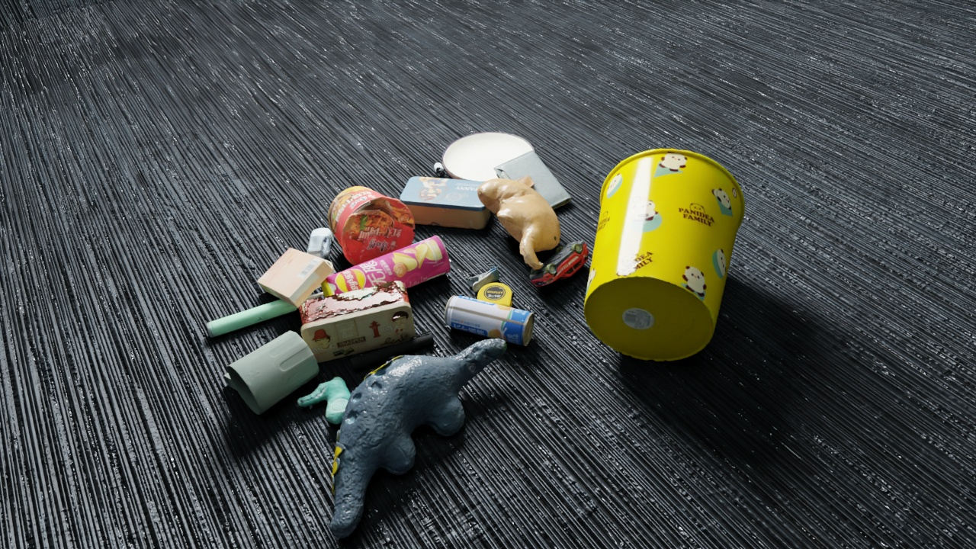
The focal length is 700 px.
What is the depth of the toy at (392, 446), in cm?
95.0
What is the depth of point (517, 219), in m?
1.175
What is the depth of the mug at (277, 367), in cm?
103.6
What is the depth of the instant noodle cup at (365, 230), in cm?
124.4
